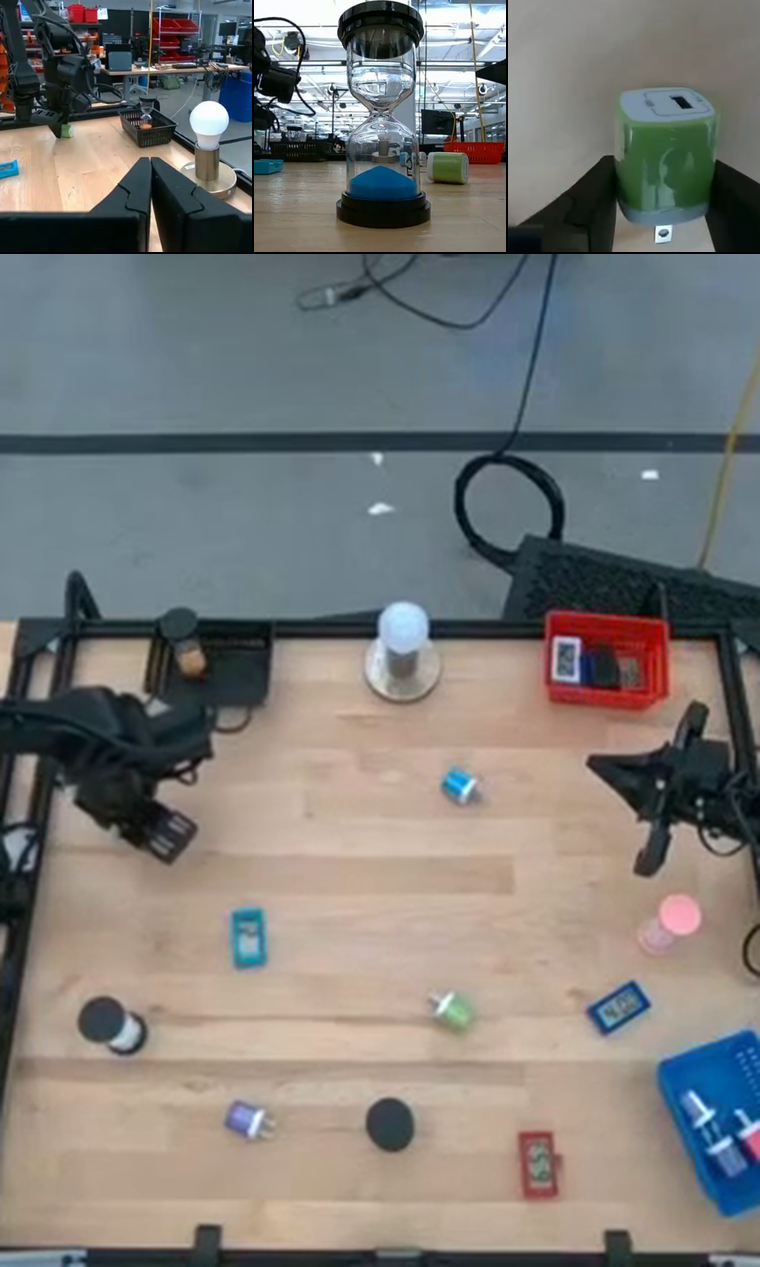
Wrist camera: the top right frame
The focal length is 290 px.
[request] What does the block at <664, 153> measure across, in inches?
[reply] 1.1 inches
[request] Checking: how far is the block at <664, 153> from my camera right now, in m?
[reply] 0.077 meters
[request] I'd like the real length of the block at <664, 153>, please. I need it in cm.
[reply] 4.2 centimeters
